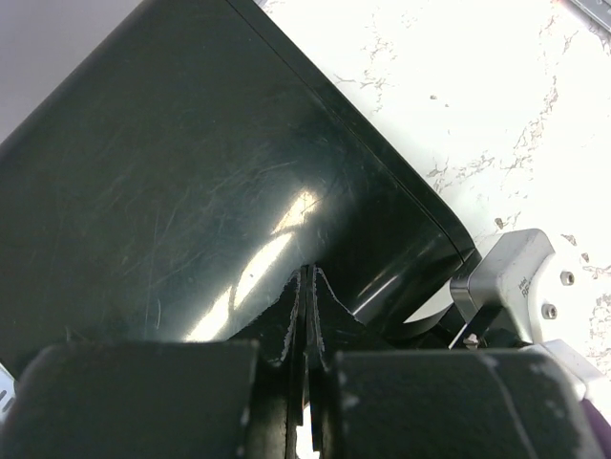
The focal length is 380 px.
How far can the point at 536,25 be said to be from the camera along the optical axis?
32.4 cm

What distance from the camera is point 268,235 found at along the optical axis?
165 mm

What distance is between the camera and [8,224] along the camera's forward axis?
0.555ft

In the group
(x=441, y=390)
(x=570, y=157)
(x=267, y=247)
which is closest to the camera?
(x=441, y=390)

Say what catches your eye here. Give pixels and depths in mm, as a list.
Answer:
- glossy dark housing [191, 191]: 167 mm

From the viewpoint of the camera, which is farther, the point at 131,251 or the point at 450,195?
the point at 450,195

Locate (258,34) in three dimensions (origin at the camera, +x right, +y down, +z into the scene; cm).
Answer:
(-2.4, -9.1, 17.2)

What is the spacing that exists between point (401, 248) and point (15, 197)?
0.580ft

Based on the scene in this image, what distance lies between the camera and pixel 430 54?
13.02 inches

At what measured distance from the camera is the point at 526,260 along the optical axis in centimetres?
13.6

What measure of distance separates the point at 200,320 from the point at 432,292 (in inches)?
4.09

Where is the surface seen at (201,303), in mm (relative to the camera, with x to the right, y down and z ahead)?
(-48, 32, 164)

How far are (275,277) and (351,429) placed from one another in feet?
0.444

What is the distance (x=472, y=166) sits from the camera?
329 mm

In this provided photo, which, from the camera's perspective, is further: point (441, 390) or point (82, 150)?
point (82, 150)

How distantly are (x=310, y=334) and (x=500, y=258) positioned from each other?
0.300 ft

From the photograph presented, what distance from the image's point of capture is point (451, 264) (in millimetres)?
165

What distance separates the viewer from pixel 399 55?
0.333 m
